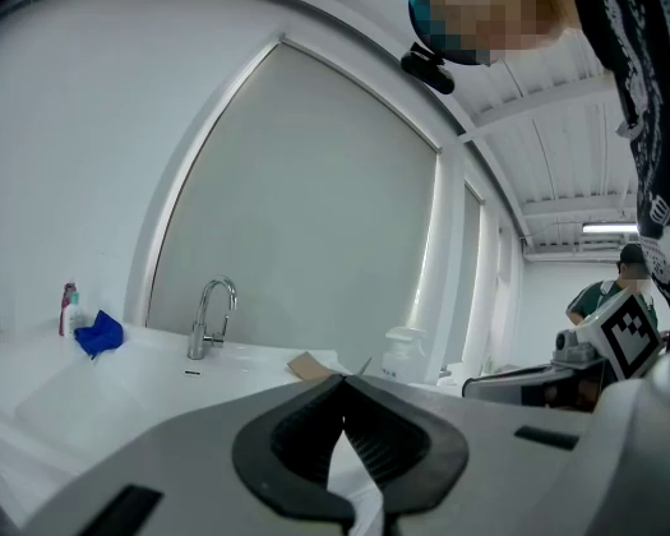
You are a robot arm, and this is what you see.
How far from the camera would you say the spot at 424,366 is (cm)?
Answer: about 117.8 cm
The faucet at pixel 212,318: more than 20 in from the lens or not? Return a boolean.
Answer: true
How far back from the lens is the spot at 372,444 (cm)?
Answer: about 6.3 cm
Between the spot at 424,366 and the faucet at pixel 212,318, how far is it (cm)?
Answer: about 132.8 cm
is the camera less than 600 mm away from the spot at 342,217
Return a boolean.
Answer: false
